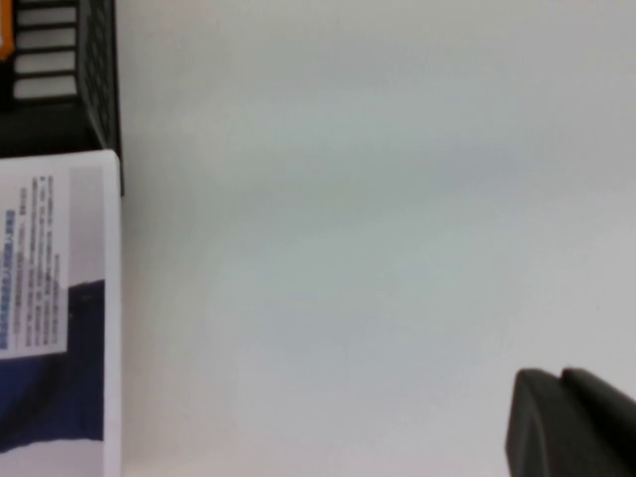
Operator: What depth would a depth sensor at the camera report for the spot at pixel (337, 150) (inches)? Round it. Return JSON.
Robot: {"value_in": 18}
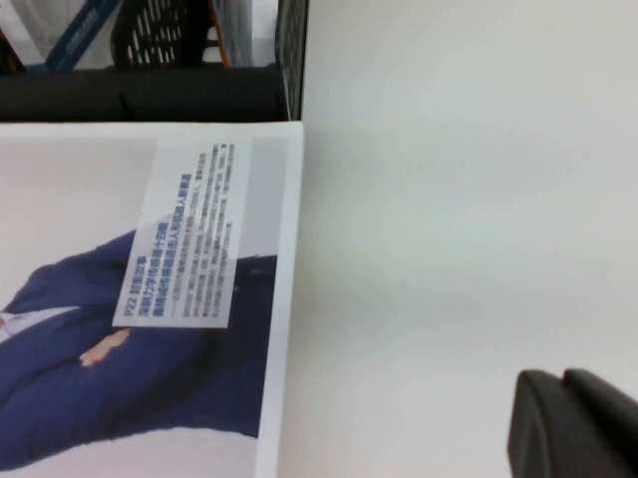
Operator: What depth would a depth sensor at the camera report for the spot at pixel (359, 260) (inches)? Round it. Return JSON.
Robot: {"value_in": 14}
